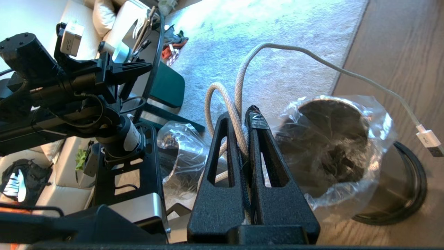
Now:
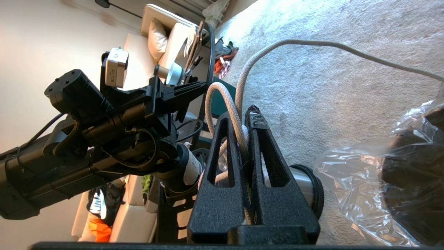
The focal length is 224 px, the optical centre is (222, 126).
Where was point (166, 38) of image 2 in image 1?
[114, 14]
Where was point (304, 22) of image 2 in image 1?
[247, 26]
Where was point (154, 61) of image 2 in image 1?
[99, 36]
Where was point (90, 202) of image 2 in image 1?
[4, 184]
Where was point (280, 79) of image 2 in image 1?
[222, 73]
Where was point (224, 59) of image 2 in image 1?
[174, 47]
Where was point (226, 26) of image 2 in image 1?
[178, 14]
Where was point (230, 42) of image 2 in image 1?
[181, 31]
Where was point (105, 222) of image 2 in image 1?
[23, 205]
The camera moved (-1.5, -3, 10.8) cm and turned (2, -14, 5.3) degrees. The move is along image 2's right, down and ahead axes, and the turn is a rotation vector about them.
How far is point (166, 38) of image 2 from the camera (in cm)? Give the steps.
Match in image 1: (114, 14)
Lens distortion: small
With the camera's turn undone = (114, 14) rotated by (-2, 14, -5.3) degrees = (168, 39)
Shift in x = 168 − 166 = 2 px, too small to triangulate
Depth by eye ≈ 197.2 cm
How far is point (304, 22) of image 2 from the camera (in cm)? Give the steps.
Match in image 1: (247, 26)
Lens distortion: small
With the camera's turn undone = (247, 26) rotated by (-2, 14, -5.3) degrees = (295, 26)
Shift in x = 295 − 304 = -9 px, too small to triangulate
Depth by eye ≈ 106.2 cm
